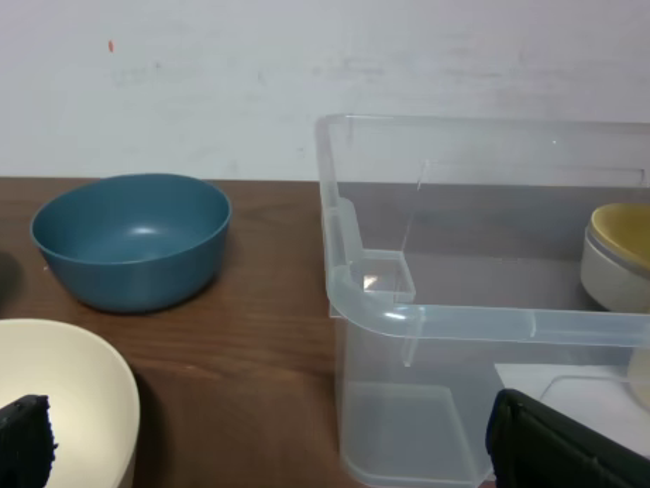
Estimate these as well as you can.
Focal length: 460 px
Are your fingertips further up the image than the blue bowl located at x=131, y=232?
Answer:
No.
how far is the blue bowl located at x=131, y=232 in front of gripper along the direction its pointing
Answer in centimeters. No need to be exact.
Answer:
36cm.
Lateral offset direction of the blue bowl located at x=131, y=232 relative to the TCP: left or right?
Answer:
Left.
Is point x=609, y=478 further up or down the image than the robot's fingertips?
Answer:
Down.
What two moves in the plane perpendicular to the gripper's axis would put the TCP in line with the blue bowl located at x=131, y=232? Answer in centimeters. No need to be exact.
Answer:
13cm left, 12cm down.
